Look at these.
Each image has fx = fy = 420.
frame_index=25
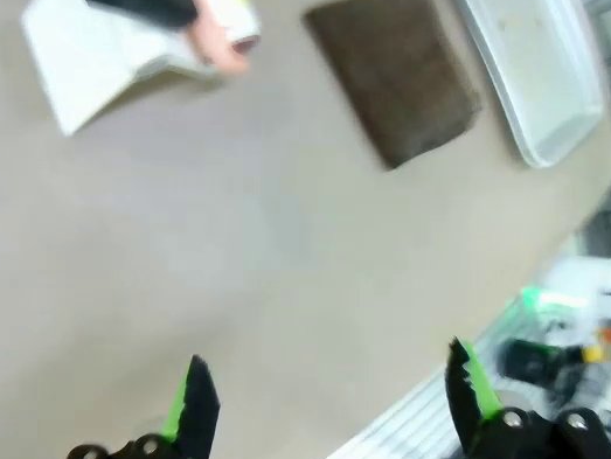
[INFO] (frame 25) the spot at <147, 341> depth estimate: 0.289 m
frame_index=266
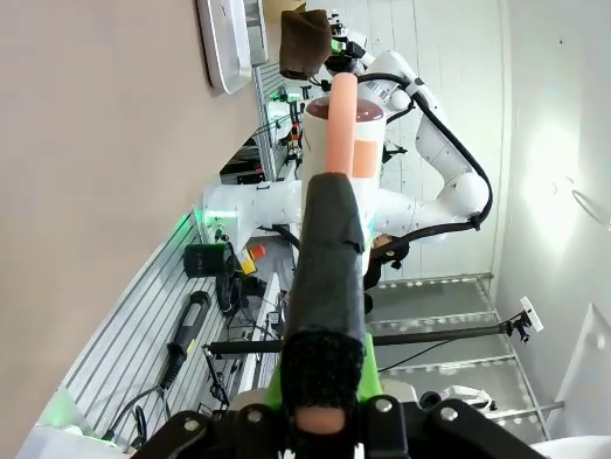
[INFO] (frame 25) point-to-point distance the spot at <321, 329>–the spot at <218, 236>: 0.121 m
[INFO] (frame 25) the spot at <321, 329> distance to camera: 0.358 m
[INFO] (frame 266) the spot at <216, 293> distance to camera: 1.094 m
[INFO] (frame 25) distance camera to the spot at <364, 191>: 0.377 m
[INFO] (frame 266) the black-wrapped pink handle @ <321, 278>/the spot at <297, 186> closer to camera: the black-wrapped pink handle @ <321, 278>
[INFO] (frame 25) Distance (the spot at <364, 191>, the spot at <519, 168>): 0.252 m
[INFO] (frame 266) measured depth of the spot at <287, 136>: 2.461 m
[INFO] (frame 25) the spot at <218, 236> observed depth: 0.316 m
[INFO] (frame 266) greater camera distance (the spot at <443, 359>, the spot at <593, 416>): the spot at <443, 359>
